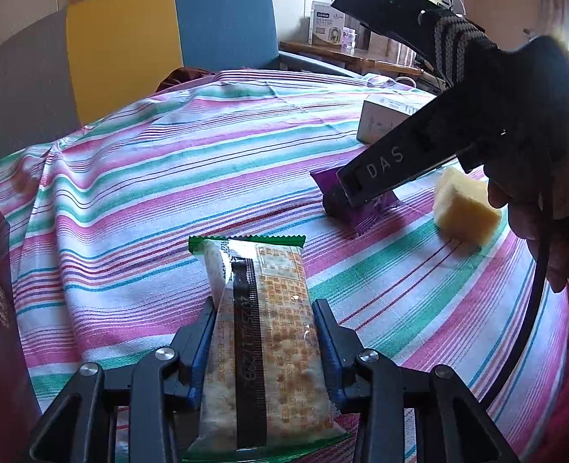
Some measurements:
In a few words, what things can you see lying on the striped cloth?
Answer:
A clear packet, a purple item, a yellowish block and a small box.
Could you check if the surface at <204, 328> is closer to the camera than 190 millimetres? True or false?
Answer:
True.
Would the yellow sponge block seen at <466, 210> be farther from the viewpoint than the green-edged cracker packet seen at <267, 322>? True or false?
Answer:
True.
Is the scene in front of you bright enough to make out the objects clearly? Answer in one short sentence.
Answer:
Yes, the scene is well lit and the objects are easy to make out.
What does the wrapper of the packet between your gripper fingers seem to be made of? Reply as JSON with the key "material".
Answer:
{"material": "clear plastic"}
